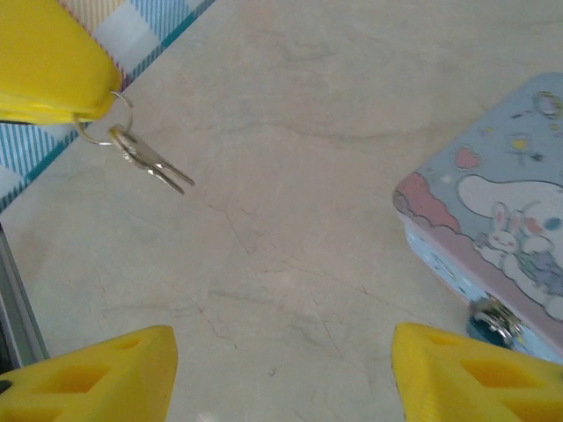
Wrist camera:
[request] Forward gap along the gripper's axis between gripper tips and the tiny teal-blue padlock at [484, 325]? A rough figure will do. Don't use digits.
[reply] eight centimetres
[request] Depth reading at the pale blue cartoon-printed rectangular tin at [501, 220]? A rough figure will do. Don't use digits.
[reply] eighteen centimetres
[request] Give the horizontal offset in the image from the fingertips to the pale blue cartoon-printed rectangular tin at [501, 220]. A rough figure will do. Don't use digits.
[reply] twelve centimetres right
